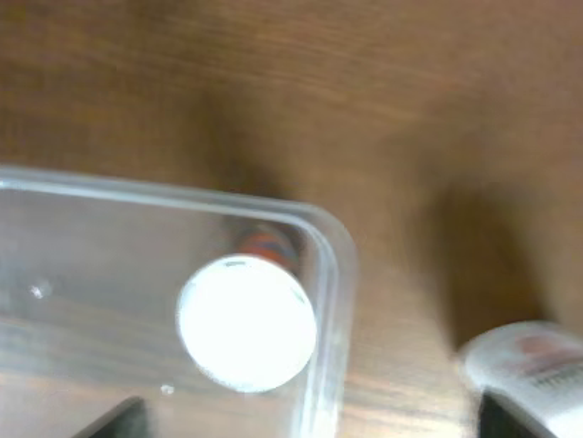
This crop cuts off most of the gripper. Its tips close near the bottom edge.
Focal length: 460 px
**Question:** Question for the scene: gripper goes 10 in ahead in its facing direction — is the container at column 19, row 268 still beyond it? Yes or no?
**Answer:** no

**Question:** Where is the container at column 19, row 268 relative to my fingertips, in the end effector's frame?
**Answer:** left 15.8 cm, down 4.4 cm and forward 16.2 cm

